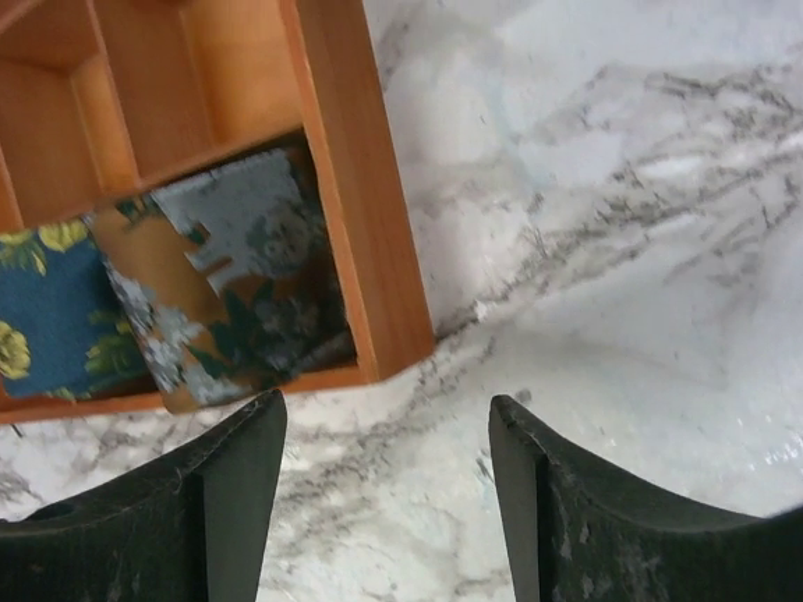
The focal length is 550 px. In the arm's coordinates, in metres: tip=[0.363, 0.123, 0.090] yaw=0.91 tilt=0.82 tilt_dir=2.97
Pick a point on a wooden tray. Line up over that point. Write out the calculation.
Wooden tray: pixel (92, 101)
Going straight down, the gripper lands at: (479, 358)
Offset right in the picture ≈ -0.204 m
Offset up in the picture ≈ 0.122 m
Picture right, in the arm's axes = (cos(yaw), sin(yaw)) = (cos(0.91), sin(0.91)) = (0.614, 0.790)
Picture up, in the arm's axes = (-sin(yaw), cos(yaw)) = (-0.790, 0.614)
Move = offset right · picture right + offset up · picture up = -0.204 · (0.614, 0.790) + 0.122 · (-0.790, 0.614) = (-0.222, -0.086) m
Goal = tip + move = (0.363, 0.123) + (-0.222, -0.086) = (0.141, 0.037) m
Length of the move = √((-0.222)² + (-0.086)²) = 0.238 m
Already lined up (within 0.02 m)? 0.238 ≥ 0.02, so no
